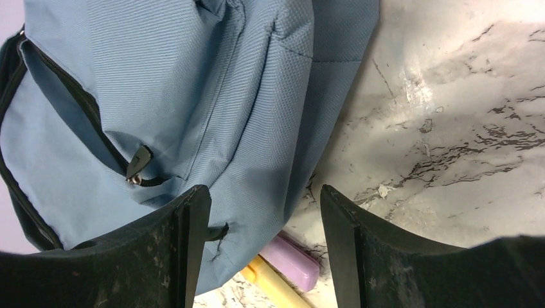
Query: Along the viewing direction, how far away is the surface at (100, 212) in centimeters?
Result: 30.4
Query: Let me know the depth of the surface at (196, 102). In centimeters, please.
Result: 14.8
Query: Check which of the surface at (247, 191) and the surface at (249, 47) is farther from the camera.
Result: surface at (247, 191)
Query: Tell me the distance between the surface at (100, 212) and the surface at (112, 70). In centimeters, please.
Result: 21.4
